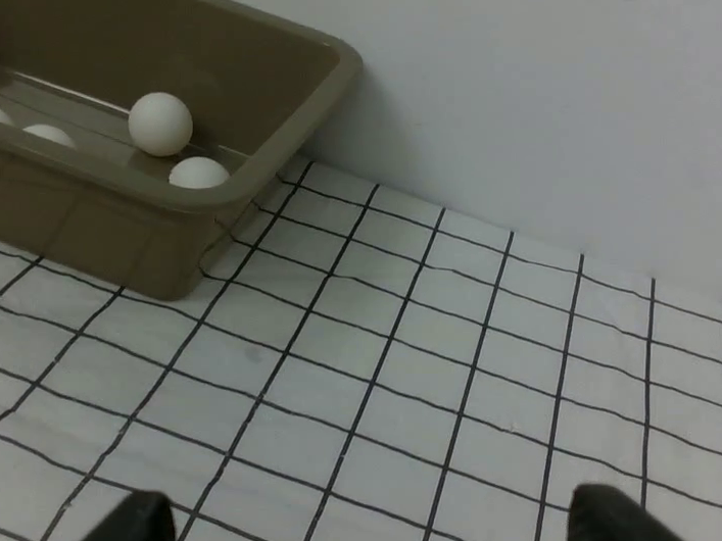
How wide is the table tennis ball located at (157, 117), so I know how far to open the claw (mm)? Answer: Approximately 40 millimeters.
